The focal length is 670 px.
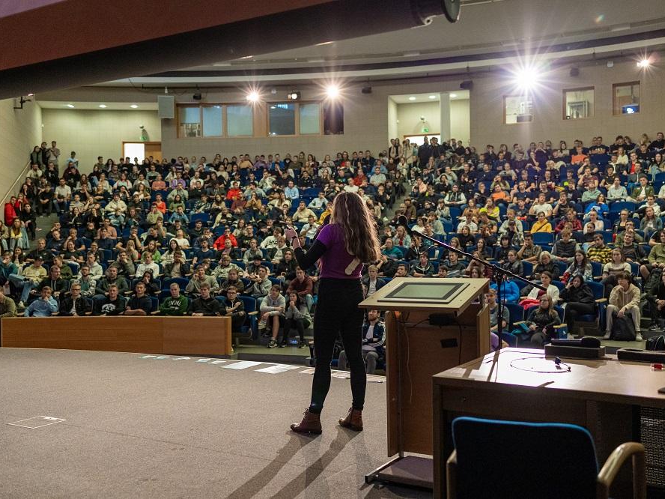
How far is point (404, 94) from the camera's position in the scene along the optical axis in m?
17.9

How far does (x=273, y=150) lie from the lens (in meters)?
18.6

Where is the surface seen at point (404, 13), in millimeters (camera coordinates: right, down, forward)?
(119, -391, 1116)

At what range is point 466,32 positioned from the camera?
13757 mm

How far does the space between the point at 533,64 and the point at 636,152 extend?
11.1 ft

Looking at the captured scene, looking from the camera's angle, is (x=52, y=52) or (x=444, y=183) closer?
(x=52, y=52)

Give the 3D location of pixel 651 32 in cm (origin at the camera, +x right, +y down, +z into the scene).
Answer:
(643, -436, 1361)

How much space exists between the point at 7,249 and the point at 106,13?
12.4 m

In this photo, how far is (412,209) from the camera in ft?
42.2

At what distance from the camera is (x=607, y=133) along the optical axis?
1579cm

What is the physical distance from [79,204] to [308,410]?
1234 centimetres

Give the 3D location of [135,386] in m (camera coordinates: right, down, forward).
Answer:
(-1.57, 1.09, 5.33)

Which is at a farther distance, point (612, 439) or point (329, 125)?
point (329, 125)

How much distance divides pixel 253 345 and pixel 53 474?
231 inches

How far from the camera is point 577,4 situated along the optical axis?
11981 mm

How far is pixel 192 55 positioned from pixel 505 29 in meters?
13.3

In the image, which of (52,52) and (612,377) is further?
(612,377)

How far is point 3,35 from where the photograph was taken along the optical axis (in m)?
1.33

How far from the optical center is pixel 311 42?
46.8 inches

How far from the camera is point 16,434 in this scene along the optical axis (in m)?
3.78

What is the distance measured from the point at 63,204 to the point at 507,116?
10.9 meters

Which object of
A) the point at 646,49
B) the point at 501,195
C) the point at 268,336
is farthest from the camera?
the point at 646,49

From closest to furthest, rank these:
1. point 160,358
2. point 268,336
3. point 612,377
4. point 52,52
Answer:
1. point 52,52
2. point 612,377
3. point 160,358
4. point 268,336
